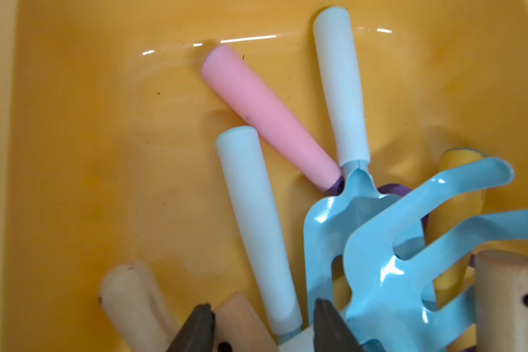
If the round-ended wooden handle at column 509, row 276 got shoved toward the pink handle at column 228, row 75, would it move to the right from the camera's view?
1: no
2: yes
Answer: 1
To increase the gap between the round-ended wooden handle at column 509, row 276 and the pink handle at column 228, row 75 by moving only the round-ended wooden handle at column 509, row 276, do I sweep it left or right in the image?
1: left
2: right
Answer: 2
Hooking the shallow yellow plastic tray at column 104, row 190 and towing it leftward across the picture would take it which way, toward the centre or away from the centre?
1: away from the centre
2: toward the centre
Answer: 1
